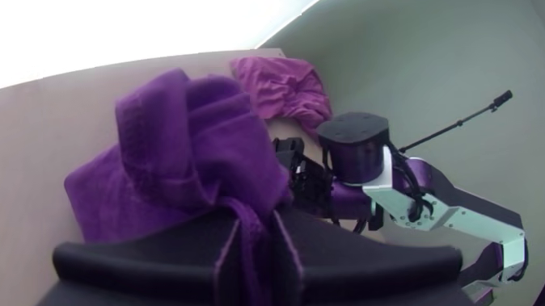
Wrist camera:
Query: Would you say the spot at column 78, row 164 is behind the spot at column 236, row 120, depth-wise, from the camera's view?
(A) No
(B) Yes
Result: (B)
